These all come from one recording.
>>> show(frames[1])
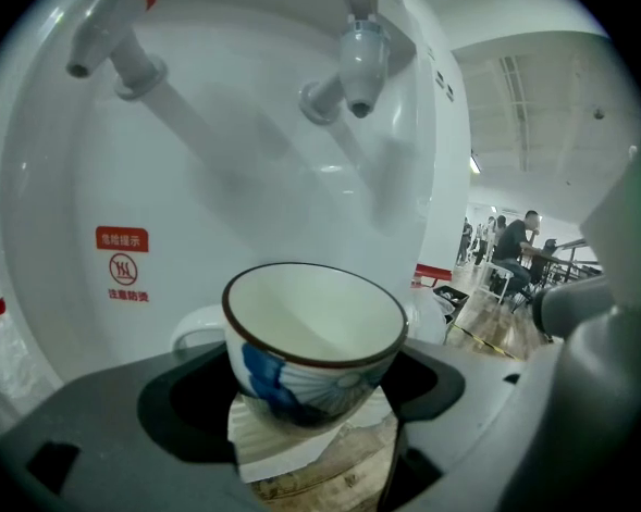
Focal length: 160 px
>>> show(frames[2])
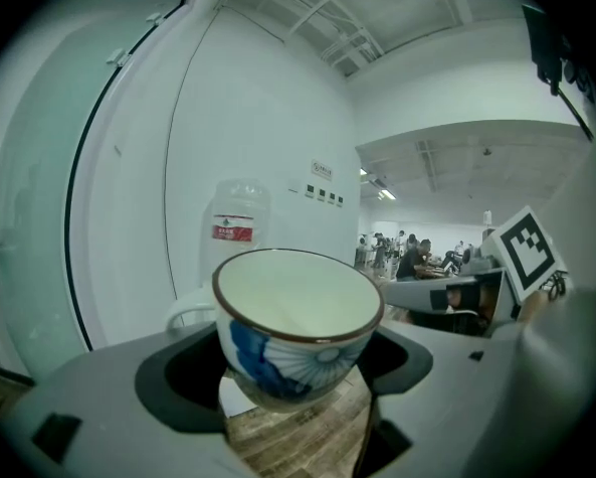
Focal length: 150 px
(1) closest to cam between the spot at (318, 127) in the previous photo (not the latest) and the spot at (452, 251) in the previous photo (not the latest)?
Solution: the spot at (318, 127) in the previous photo (not the latest)
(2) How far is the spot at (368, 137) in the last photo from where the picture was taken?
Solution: 139.6 cm
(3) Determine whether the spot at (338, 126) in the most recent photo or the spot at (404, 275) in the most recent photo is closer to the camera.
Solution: the spot at (338, 126) in the most recent photo
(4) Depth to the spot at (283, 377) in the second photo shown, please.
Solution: 6.7 cm
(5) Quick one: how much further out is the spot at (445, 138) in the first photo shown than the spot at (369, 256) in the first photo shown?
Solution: 47.9 cm
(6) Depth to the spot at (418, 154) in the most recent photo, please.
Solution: 311.2 cm
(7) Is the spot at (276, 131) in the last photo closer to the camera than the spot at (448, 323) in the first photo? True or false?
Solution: false
